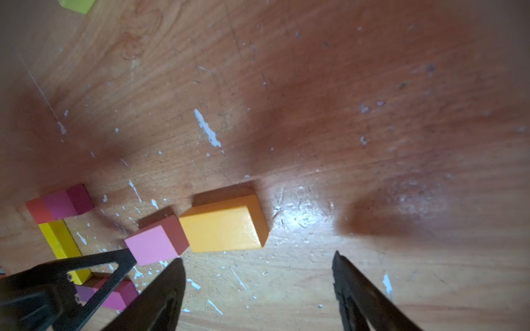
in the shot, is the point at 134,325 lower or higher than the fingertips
In the shot, the point at 134,325 appears lower than the fingertips.

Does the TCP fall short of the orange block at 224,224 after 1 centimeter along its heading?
yes

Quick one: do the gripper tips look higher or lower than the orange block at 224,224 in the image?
The gripper tips are lower in the image.

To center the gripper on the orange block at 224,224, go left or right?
Left, I think.

